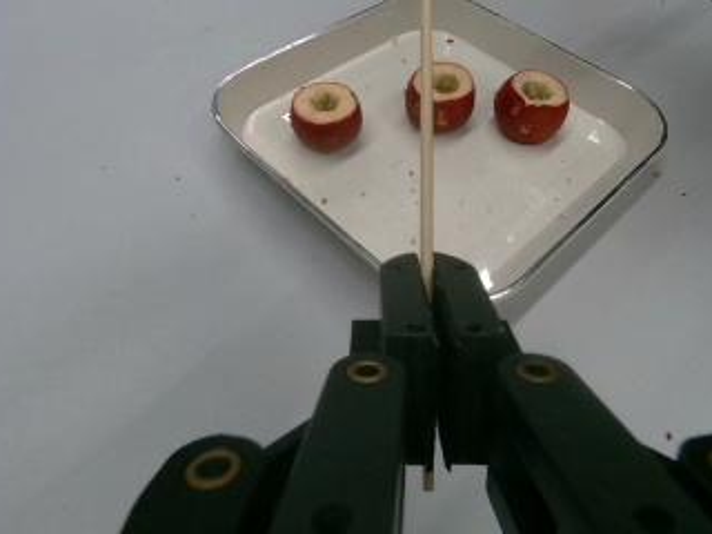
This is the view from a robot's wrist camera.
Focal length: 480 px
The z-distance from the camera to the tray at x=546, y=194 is 194 mm.
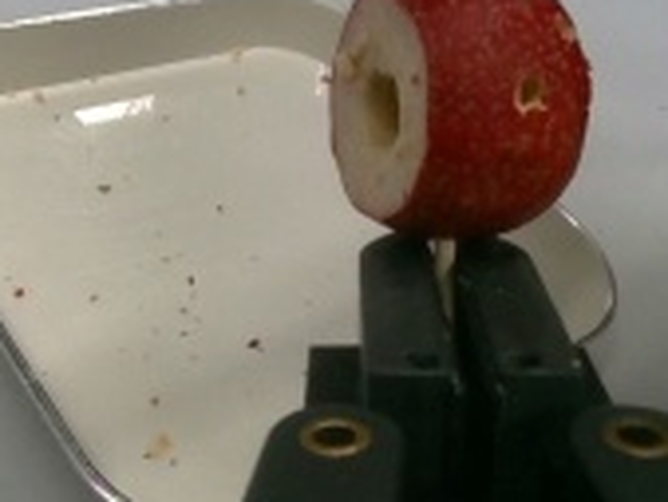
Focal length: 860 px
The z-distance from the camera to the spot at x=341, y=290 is 216 mm.
